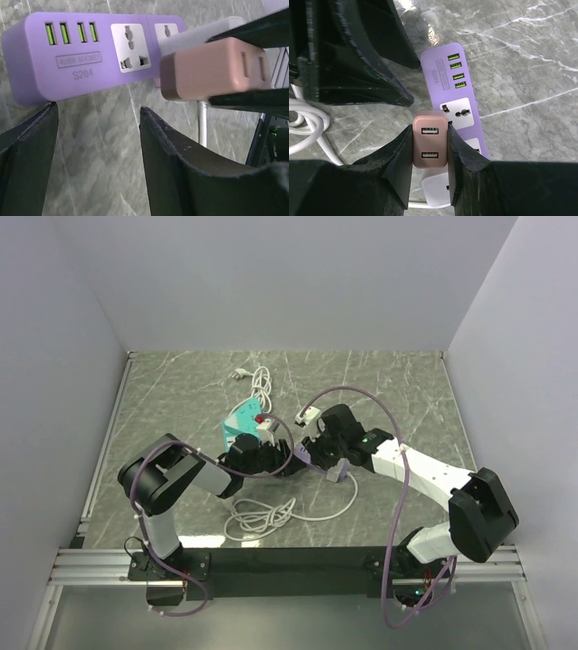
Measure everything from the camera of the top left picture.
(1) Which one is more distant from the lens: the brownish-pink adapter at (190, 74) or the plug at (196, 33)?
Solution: plug
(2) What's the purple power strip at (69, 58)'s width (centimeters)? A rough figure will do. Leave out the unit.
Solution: 5
